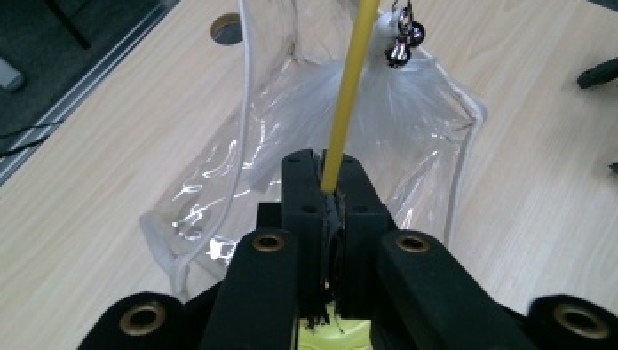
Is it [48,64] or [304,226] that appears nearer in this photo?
[304,226]

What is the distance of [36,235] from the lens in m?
0.378

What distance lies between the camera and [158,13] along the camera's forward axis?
4.230 feet

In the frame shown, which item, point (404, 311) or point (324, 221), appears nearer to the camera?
point (404, 311)

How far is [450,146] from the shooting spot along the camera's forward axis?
39.3cm

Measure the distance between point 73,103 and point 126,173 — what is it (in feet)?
3.220

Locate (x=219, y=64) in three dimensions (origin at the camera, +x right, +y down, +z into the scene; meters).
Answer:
(-0.106, -0.129, 0.443)

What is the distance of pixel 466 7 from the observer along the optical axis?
18.19 inches

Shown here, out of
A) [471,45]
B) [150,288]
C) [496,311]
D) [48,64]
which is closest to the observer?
[496,311]

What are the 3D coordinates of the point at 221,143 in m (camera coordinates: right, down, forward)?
(-0.094, -0.034, 0.407)

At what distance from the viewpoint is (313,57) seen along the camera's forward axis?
0.427 metres

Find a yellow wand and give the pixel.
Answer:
(354, 57)

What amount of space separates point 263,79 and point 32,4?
1420 millimetres

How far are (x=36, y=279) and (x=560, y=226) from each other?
0.503 meters

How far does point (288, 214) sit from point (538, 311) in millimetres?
48

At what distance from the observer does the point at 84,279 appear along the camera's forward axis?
362mm

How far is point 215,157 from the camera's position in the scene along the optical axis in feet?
1.314

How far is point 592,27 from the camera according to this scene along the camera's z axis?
0.448 m
